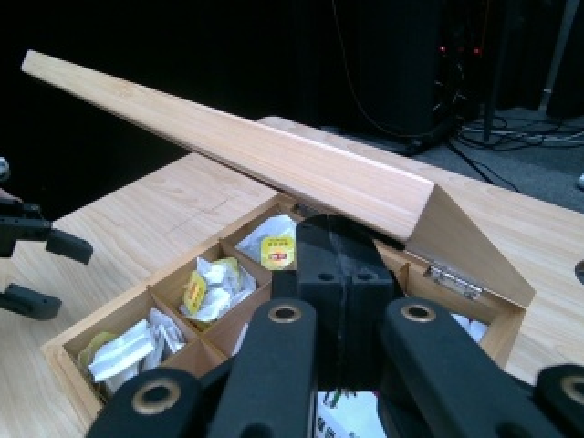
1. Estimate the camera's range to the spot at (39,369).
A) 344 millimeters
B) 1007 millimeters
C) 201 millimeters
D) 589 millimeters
A
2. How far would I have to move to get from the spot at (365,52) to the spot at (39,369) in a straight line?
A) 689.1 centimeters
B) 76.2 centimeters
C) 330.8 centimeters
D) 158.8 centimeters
D
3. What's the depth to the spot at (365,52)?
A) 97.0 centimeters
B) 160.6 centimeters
B
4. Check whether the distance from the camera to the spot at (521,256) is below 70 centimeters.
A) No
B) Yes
B
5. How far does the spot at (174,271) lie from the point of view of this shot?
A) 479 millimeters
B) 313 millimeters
B
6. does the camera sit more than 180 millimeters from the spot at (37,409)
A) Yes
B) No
A
